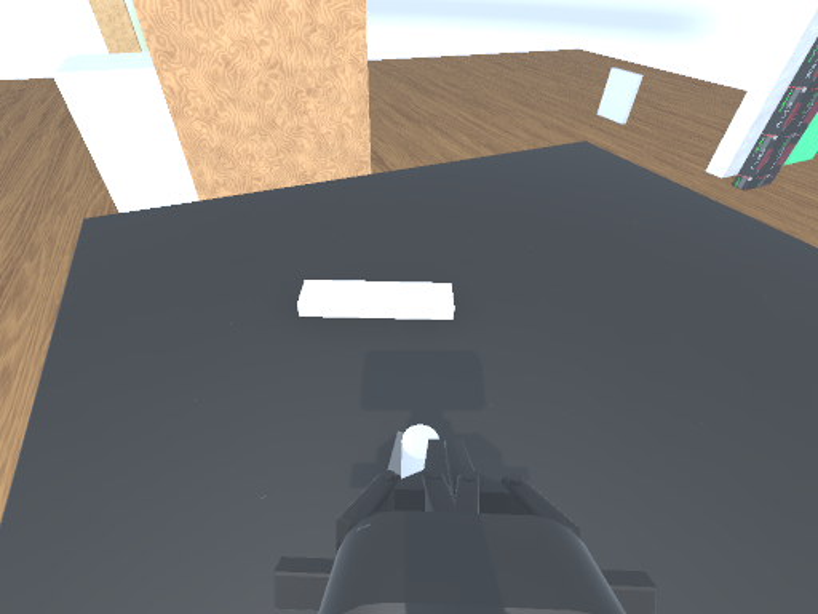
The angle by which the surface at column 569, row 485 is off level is 0°.
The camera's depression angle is 41°.
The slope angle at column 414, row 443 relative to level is 1°.
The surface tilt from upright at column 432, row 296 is 90°.
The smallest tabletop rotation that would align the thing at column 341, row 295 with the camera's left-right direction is 0°.
